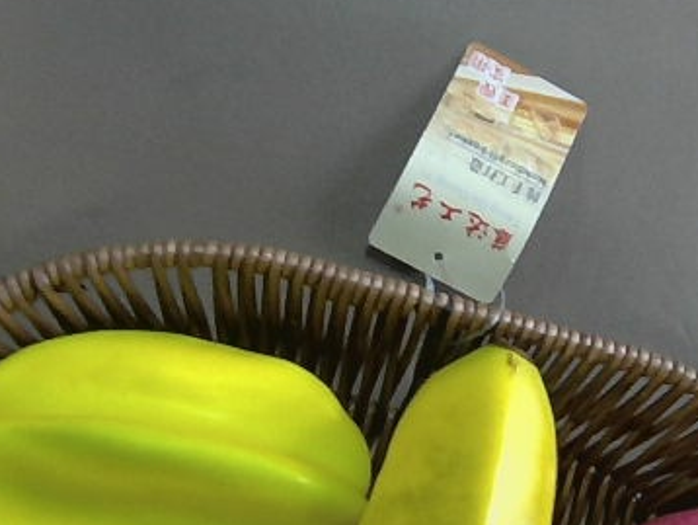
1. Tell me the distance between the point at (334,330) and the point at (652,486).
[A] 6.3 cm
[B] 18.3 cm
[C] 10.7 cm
[C]
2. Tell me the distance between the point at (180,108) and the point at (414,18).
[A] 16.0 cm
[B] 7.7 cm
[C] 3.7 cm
[B]
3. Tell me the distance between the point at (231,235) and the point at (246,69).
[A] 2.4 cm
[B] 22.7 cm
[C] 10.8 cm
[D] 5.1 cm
[D]
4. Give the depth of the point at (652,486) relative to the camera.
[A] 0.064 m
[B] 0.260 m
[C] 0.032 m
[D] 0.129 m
[B]
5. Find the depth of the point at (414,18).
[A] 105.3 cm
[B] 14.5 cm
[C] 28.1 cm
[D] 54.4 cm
[C]
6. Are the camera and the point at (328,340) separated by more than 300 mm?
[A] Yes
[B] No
[B]
